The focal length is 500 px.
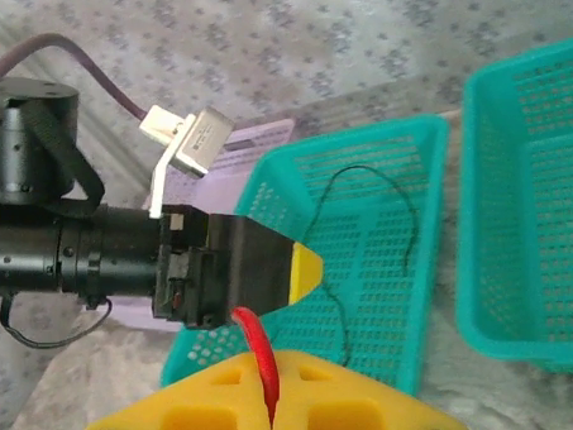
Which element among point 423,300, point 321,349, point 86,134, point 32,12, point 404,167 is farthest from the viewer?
point 86,134

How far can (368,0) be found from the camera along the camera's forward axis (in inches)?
23.98

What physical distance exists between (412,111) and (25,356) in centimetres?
74.9

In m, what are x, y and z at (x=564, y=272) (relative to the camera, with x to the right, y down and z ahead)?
(0.259, 0.053, 0.472)

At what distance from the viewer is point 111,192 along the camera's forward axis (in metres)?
1.003

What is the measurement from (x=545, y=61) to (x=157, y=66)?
0.574m

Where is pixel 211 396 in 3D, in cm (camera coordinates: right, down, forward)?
(-1.1, 2.7, 7.5)

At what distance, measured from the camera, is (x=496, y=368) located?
45.2 centimetres

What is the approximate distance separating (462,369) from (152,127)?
1.152ft

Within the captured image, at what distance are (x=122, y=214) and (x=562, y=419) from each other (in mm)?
371

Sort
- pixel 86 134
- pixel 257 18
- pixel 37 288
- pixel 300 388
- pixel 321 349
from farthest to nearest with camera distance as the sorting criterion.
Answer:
pixel 86 134, pixel 257 18, pixel 321 349, pixel 37 288, pixel 300 388

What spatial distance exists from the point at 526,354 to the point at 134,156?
862mm

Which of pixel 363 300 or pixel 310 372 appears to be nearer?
pixel 310 372

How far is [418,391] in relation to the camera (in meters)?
0.473

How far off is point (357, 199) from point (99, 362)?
45.3cm

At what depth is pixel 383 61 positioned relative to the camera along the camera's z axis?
67.3 centimetres

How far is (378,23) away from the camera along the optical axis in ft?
2.067

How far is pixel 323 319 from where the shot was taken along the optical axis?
57.8cm

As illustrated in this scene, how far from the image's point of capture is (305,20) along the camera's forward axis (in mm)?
660

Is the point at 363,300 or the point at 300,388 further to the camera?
the point at 363,300

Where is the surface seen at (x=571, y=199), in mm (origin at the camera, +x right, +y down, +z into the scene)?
(292, -17, 515)

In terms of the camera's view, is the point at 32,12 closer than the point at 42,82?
No

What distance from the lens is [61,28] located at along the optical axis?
0.801 meters
